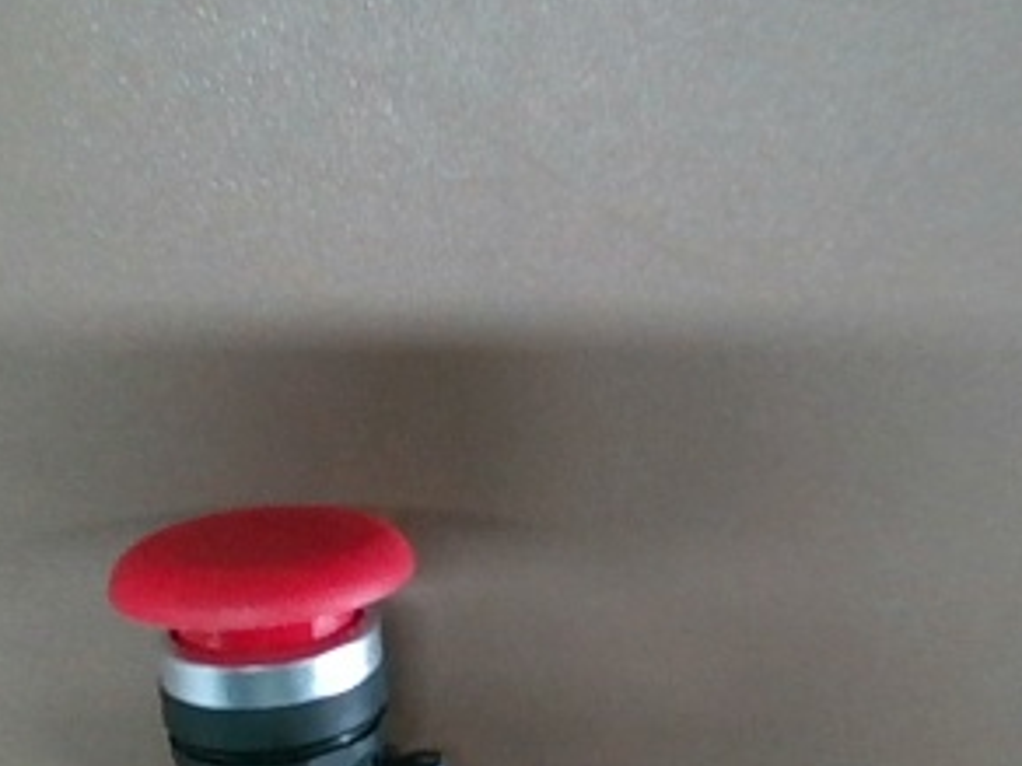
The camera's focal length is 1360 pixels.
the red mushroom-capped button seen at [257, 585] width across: 36 millimeters
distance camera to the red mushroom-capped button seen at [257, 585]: 166 millimeters
